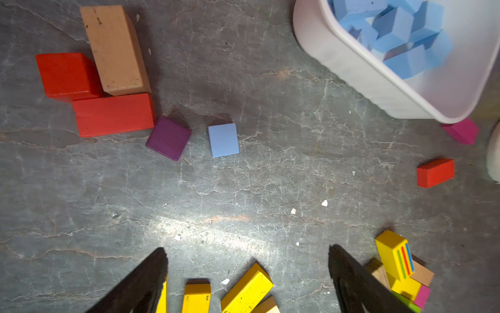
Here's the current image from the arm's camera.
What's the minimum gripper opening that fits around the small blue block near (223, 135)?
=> About 2.8 cm, judging by the image.
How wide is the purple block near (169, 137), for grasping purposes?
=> Around 2.9 cm, I'd say.
